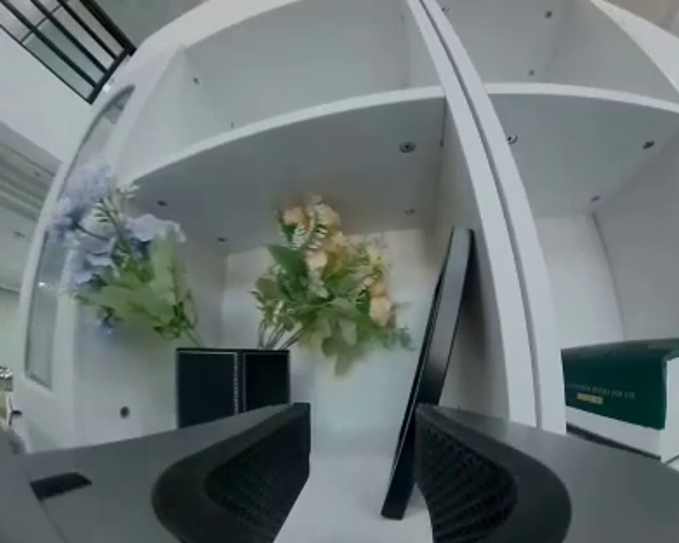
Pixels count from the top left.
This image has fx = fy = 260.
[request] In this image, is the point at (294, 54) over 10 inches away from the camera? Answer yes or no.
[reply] yes
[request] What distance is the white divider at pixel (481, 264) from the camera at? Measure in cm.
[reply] 15.7 centimetres
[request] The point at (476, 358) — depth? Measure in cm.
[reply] 18.5 centimetres
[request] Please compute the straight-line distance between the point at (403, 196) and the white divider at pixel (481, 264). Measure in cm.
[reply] 18.9 centimetres
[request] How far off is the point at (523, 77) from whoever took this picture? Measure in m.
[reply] 0.381 metres
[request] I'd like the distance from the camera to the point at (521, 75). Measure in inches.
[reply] 14.9 inches
